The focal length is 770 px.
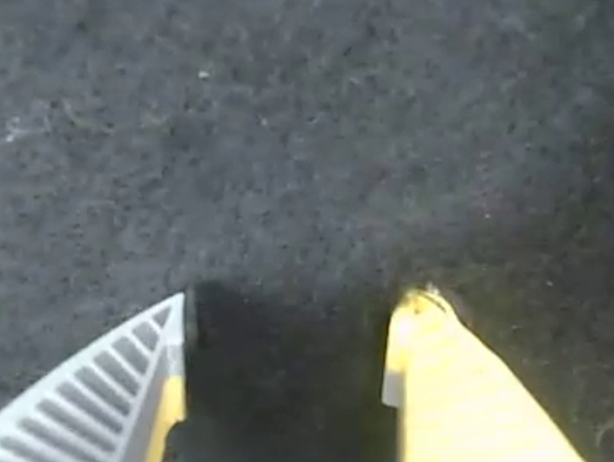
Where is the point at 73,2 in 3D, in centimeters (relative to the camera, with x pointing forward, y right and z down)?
(10.7, -3.3, -3.2)

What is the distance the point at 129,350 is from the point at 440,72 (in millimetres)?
60

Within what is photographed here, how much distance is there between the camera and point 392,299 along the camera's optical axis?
0.403ft

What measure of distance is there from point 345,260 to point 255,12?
4.0cm

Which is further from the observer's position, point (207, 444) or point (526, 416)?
point (207, 444)

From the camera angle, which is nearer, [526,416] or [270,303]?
[526,416]

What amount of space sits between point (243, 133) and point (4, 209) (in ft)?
0.128

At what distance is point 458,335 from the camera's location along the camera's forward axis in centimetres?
11.4

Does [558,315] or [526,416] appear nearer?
[526,416]

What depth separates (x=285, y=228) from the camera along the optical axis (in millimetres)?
119

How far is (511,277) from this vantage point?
12.3 centimetres

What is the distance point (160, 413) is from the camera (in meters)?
0.108

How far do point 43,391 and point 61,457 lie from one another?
0.041 ft

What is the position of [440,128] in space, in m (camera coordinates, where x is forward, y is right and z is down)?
(0.115, 0.019, -0.015)

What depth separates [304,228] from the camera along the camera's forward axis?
0.389 feet

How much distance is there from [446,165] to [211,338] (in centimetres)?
4.6

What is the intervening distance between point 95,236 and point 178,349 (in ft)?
0.073

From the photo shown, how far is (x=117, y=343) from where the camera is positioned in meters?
0.110

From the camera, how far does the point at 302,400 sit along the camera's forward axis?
0.420 feet

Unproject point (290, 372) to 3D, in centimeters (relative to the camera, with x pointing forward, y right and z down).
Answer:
(12.6, -0.3, 2.3)

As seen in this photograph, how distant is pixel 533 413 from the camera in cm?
9.9
